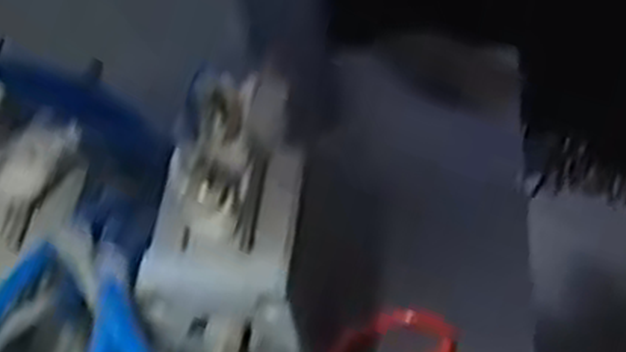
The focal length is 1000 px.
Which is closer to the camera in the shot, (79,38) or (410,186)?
(410,186)

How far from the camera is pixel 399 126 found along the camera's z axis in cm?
52.9

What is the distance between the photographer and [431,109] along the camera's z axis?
533mm

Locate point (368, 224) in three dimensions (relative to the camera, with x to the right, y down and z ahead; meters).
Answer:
(0.028, 0.025, 0.508)

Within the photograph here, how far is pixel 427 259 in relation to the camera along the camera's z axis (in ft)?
1.645

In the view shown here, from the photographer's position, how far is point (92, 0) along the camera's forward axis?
2.355 ft

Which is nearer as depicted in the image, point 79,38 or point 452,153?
point 452,153

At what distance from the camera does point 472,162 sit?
0.523 meters

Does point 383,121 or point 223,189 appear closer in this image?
point 223,189

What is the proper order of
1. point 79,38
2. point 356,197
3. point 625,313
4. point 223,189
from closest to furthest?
point 223,189
point 356,197
point 79,38
point 625,313

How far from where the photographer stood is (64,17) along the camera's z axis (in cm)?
73.3

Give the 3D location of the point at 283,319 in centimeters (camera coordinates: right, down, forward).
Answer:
(-0.9, 4.4, 30.4)

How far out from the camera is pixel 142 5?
71.1 centimetres

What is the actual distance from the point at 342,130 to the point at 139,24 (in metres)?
0.256

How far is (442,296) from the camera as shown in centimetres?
48.3

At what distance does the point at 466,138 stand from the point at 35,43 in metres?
0.370

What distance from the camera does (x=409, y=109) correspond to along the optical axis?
20.92 inches

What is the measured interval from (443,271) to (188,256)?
225mm

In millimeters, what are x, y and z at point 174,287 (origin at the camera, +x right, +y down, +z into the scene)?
(-40, 33, 295)

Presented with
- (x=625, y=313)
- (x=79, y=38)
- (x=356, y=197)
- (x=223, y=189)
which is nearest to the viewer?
(x=223, y=189)

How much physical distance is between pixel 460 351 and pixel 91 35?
16.16 inches

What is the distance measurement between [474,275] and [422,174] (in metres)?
0.062

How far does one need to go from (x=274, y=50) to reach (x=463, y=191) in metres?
0.122
